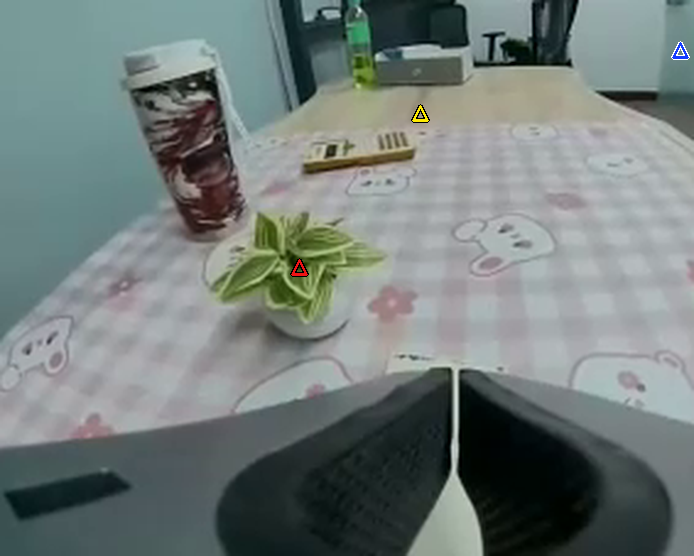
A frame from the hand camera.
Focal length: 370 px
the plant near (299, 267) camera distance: 0.211 m
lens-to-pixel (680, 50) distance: 1.931 m
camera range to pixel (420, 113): 0.621 m
